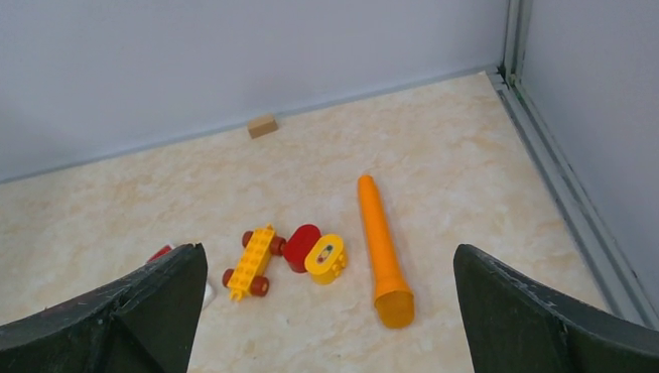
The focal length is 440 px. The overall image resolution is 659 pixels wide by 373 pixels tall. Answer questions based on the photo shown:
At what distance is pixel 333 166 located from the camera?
716 mm

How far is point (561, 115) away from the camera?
62.4 cm

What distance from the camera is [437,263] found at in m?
0.57

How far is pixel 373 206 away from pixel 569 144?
29.3 centimetres

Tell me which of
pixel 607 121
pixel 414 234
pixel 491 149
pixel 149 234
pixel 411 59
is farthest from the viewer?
pixel 411 59

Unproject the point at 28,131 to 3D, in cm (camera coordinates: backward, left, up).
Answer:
(-83.3, 57.2, 10.4)

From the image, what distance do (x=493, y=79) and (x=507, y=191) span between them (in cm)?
25.4

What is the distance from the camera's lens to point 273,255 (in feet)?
2.06

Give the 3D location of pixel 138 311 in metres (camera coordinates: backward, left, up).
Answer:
(-0.099, 0.043, -0.028)

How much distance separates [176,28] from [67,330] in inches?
28.28

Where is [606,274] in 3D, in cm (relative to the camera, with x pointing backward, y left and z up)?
(-50.3, -32.7, -10.4)

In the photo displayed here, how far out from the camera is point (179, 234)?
2.291ft

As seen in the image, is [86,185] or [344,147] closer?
[344,147]

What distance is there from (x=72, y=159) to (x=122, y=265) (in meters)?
0.33

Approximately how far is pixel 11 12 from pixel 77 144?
0.879 feet

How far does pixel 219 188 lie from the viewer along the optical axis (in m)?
0.74

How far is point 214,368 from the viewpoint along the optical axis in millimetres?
546

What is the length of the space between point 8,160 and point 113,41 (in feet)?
1.27

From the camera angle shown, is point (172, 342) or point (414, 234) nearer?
point (172, 342)

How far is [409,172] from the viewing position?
671mm

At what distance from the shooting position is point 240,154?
2.578 ft

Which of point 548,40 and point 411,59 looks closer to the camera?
point 548,40

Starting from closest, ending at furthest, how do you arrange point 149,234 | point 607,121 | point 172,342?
point 172,342 → point 607,121 → point 149,234
